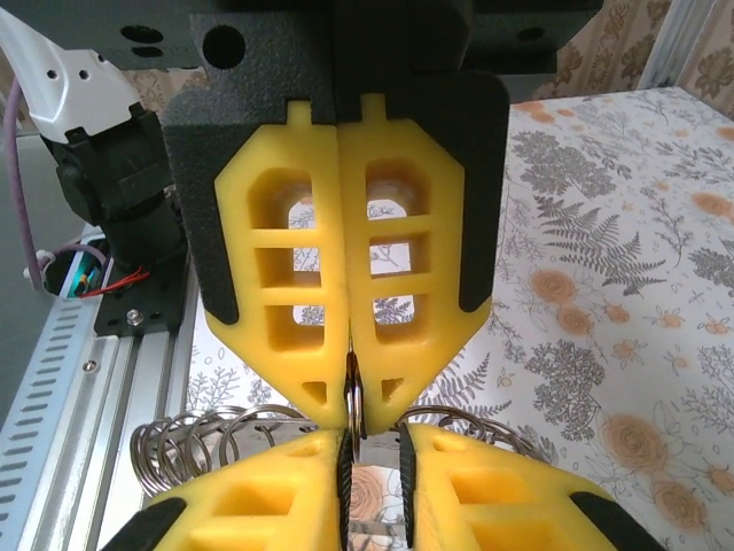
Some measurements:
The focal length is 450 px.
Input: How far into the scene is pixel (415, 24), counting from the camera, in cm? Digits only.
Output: 6.2
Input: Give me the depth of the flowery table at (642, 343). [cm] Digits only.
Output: 36.1
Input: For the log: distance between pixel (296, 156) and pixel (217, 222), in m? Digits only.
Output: 0.017
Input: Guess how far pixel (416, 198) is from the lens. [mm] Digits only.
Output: 79
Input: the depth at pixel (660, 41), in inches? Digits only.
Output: 28.1
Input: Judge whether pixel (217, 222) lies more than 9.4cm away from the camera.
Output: Nope.
